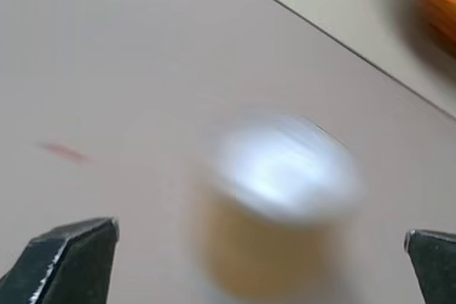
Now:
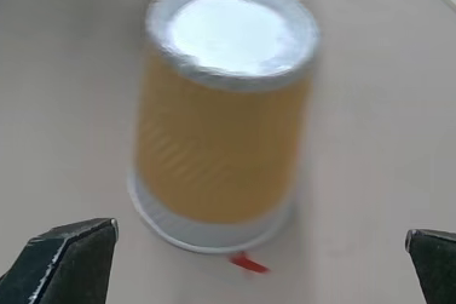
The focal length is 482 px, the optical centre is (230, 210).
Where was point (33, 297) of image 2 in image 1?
on the gripper
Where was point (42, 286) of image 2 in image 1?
on the gripper
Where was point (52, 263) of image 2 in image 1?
on the gripper
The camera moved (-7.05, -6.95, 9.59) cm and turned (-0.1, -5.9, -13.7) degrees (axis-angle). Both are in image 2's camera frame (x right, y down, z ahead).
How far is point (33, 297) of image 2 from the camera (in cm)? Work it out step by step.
Same point in image 1: it moves with the camera, so can't triangulate
Estimated depth ≈ 6.4 cm
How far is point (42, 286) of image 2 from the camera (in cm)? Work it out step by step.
Same point in image 1: it moves with the camera, so can't triangulate
Estimated depth ≈ 6.5 cm
